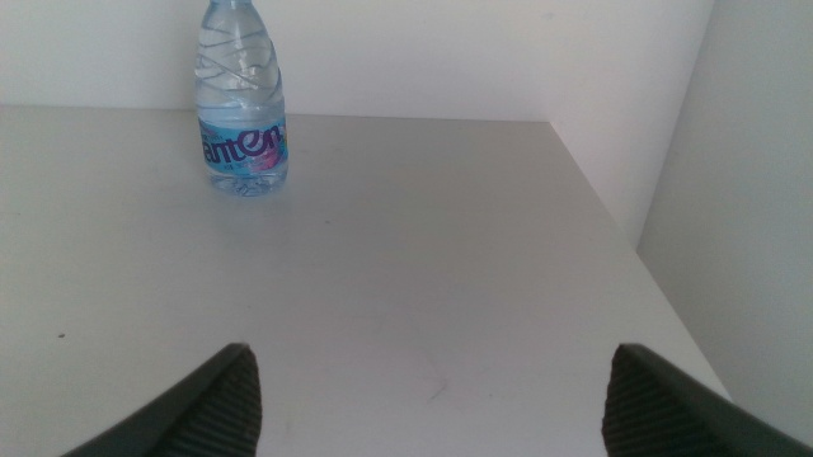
Q: left or right of the jaws: the bottle at pixel column 238, row 78
Reply in plain English.
A: For alignment with the bottle at pixel column 238, row 78, the direction of travel is left.
Q: remaining TCP advance to the bottle at pixel column 238, row 78? Reply in plain English.
A: The remaining forward travel before the fingers are even with the bottle at pixel column 238, row 78 is 34 cm.
